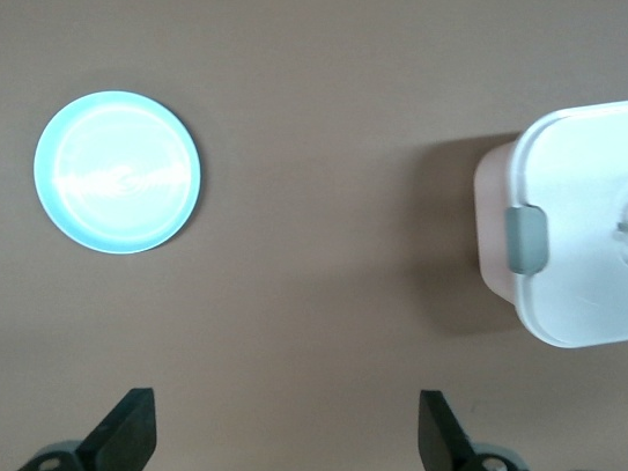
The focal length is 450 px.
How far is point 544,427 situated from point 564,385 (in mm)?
66

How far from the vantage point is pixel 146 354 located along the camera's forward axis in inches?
21.86

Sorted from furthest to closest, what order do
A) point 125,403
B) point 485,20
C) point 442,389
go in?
point 442,389, point 485,20, point 125,403

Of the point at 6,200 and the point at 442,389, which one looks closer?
the point at 6,200

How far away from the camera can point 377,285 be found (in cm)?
57.6

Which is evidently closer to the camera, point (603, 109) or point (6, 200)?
point (603, 109)

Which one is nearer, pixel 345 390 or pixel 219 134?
pixel 219 134

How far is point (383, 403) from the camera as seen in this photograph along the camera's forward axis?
593 millimetres

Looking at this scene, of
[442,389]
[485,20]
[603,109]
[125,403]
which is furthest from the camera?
[442,389]

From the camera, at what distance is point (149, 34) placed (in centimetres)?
52.0

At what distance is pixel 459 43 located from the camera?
1.821ft

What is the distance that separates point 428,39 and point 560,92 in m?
0.185

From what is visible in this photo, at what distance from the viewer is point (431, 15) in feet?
1.800

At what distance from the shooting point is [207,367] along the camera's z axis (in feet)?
1.852

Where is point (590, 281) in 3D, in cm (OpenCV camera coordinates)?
(27.4, 4.6, 44.0)

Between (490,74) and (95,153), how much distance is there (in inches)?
19.23

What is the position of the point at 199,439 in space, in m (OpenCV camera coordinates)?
(-0.148, 0.264, 0.573)

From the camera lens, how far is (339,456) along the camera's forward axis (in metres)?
0.594

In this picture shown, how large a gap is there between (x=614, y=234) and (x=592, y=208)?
0.118ft

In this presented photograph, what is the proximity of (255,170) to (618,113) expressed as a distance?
1.253 ft

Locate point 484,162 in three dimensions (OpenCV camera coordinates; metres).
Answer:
(0.204, -0.087, 0.538)

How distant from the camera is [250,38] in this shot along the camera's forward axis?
20.90 inches

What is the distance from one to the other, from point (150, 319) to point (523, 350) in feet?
1.619
